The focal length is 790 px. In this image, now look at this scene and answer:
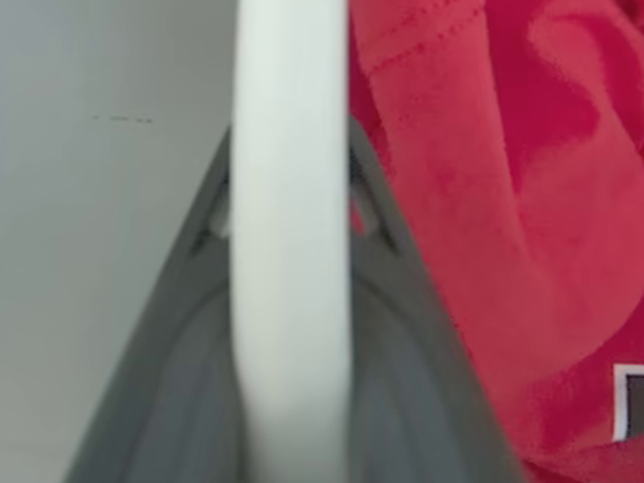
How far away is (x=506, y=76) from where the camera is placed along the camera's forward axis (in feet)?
0.48

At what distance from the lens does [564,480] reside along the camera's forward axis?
202 millimetres

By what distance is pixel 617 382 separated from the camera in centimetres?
18.7

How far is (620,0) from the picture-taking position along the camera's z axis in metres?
0.15

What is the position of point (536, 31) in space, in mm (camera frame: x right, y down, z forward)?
(40, -39, 144)

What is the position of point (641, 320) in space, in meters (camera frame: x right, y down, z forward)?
(0.070, 0.017, 0.185)

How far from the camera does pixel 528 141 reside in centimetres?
15.0

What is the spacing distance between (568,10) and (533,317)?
5.7 centimetres

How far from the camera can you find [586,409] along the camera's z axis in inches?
7.35

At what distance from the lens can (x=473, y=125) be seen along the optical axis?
138 millimetres

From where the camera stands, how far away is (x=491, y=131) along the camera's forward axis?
13.8 centimetres

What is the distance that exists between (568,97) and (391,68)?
0.04 meters

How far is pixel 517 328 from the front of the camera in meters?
0.15

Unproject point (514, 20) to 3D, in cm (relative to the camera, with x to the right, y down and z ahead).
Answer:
(3.6, -4.1, 14.6)
